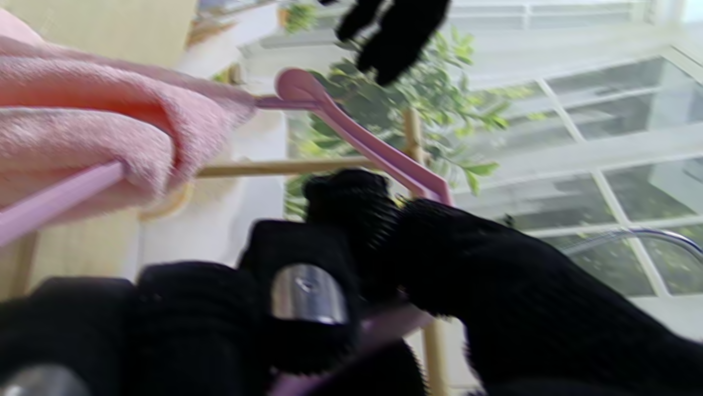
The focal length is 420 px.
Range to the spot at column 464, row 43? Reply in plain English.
Approximately 29.6 inches.
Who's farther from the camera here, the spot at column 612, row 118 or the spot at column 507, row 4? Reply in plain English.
the spot at column 507, row 4
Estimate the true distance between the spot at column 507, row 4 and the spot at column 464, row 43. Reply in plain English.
About 4.5 inches apart.
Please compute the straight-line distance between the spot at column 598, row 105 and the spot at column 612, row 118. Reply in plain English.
approx 1.2 inches
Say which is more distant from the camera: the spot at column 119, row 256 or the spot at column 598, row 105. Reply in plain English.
The spot at column 598, row 105 is the more distant one.
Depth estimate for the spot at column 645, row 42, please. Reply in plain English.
Looks like 28.4 inches.
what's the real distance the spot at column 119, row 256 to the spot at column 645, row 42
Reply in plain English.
Around 33.0 inches, point to point.
